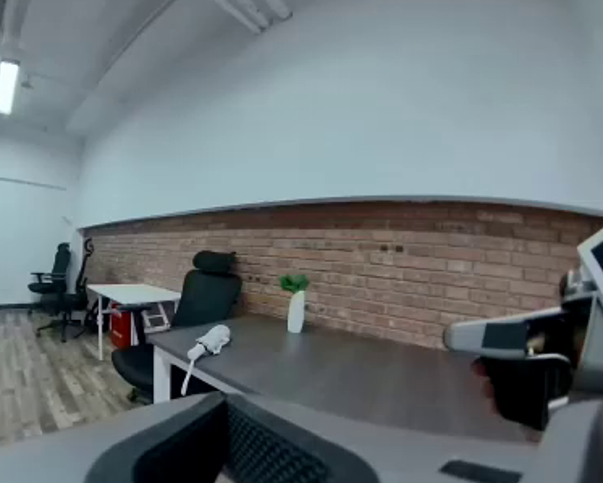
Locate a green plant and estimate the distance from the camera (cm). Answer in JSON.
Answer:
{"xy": [295, 307], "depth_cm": 116.3}

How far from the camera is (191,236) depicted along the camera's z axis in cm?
183.4

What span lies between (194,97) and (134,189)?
109.8 cm

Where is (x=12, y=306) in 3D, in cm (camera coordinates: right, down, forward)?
(-425.3, 86.4, 190.8)

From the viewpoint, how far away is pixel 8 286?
189.6 cm

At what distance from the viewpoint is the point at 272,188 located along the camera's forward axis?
55.62 inches

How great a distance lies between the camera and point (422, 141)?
1.112 meters

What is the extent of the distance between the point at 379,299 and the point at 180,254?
1.545 meters

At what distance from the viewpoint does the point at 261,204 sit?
1464mm

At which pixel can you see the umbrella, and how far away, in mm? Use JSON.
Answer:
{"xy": [210, 340], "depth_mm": 748}

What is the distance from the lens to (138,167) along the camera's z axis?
6.917ft

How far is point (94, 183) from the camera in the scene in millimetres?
2638

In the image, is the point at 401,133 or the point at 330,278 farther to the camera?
the point at 330,278

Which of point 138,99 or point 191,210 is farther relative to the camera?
point 138,99

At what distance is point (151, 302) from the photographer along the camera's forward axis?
138.7cm

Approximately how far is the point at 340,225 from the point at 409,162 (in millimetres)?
463

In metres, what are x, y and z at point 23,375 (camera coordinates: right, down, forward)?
(-2.079, 1.024, 0.899)

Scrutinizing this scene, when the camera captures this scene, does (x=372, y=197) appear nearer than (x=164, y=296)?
Yes

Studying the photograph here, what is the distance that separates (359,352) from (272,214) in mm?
953
